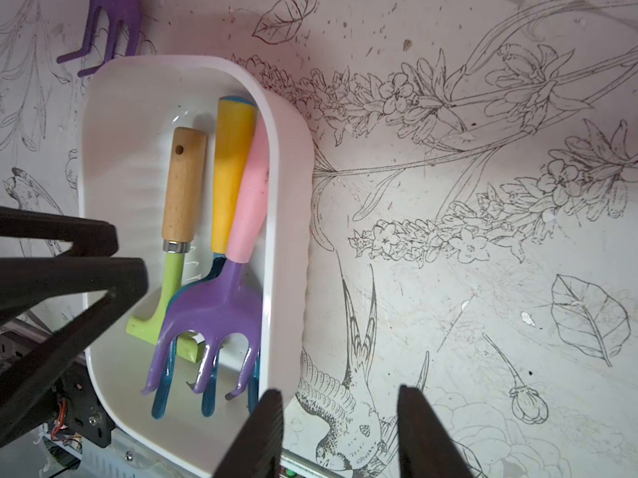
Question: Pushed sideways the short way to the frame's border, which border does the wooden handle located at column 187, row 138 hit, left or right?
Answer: Left.

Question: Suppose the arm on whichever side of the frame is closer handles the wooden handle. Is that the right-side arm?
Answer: No.

